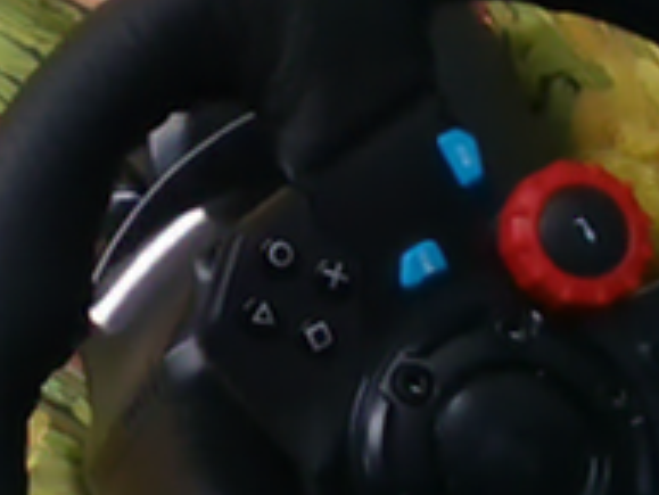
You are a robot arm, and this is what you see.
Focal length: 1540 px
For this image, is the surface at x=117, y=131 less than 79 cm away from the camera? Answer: yes
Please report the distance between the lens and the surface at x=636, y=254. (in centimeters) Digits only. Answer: 36
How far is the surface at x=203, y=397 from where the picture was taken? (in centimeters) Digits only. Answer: 40
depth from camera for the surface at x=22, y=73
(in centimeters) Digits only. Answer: 59
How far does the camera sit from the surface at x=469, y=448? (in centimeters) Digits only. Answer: 34
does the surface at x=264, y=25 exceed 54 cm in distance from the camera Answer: no
